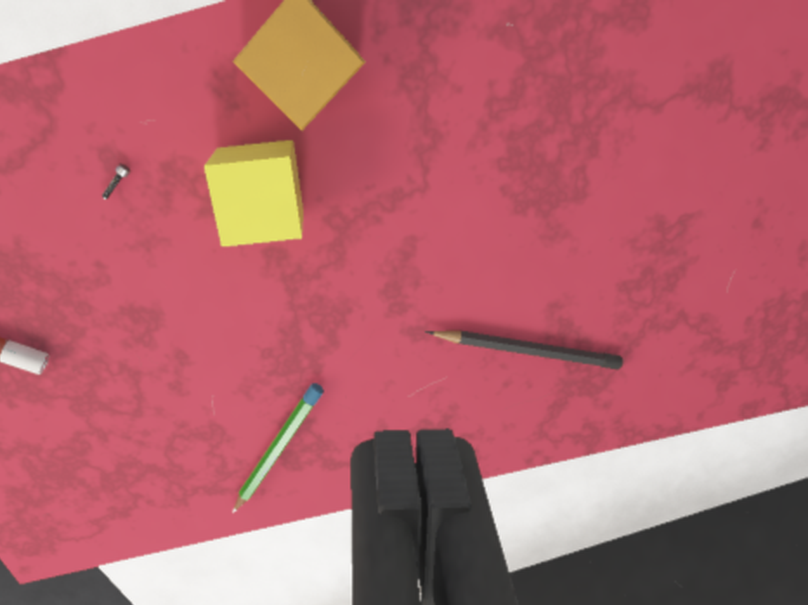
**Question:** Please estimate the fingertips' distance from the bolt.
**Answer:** 29.6 centimeters

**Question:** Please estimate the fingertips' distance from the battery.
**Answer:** 35.8 centimeters

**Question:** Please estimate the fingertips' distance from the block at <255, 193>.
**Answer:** 23.3 centimeters

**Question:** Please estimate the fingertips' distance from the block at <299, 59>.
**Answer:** 23.4 centimeters

